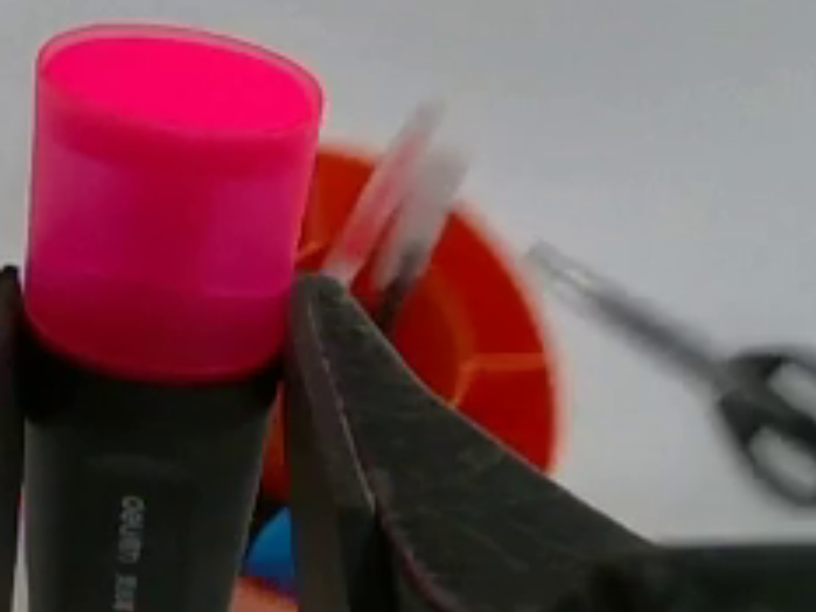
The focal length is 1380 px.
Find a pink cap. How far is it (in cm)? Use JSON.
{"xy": [173, 131], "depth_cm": 12.1}
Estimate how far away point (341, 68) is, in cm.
57.9
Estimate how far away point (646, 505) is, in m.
0.524
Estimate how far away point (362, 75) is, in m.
0.581
